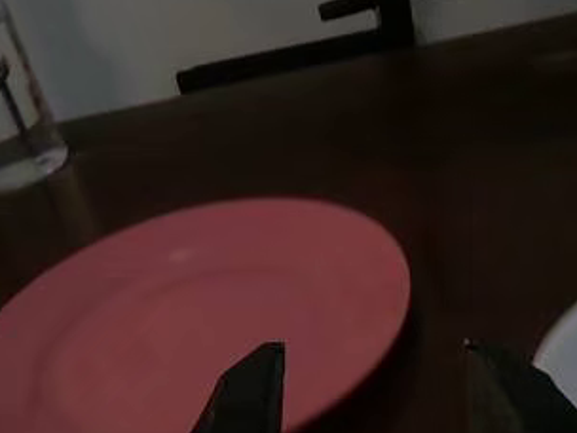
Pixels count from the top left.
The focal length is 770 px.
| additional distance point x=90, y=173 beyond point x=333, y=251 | 20.1cm. |
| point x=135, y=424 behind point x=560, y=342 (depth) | 5.3cm. |
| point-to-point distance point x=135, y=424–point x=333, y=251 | 12.1cm. |
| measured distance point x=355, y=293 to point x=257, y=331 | 4.5cm. |
